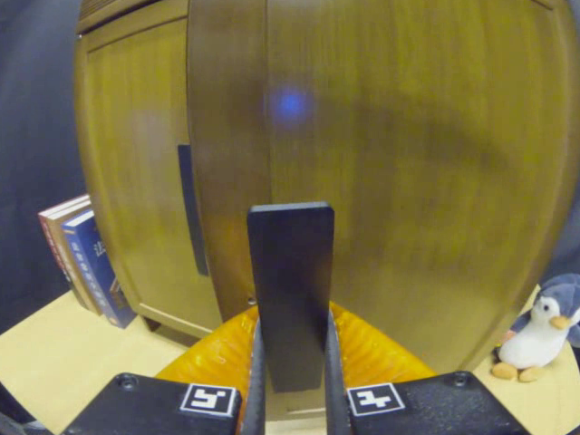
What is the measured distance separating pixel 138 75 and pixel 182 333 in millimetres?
537

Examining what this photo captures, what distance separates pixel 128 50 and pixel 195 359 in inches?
12.97

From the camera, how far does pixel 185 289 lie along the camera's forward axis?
14.67 inches

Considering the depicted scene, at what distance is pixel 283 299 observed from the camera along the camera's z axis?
0.415 ft

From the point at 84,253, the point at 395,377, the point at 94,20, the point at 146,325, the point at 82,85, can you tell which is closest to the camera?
the point at 395,377

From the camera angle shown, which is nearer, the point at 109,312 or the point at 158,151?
the point at 158,151

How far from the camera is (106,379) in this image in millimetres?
377

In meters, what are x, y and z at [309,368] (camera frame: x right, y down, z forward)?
(0.011, 0.099, 0.145)

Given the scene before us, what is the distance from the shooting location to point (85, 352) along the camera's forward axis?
0.428 meters

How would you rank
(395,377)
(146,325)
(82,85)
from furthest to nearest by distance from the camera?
(146,325), (82,85), (395,377)

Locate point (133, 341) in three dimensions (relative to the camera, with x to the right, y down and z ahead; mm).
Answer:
(-326, 302, 489)

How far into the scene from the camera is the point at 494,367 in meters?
0.363

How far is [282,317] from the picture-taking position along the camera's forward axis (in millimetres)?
130

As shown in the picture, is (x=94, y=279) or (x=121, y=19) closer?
(x=121, y=19)

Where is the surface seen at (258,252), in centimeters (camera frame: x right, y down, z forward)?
(-1.3, 1.7, 11.9)

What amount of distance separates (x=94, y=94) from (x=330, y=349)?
0.378 meters

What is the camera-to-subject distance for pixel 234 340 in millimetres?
115

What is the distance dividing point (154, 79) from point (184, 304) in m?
0.344

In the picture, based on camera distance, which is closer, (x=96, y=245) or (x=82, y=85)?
(x=82, y=85)

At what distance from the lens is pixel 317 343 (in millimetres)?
138

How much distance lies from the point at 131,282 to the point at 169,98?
34.7cm

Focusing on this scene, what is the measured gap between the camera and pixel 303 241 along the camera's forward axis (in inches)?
4.65

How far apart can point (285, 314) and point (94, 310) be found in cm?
64.6
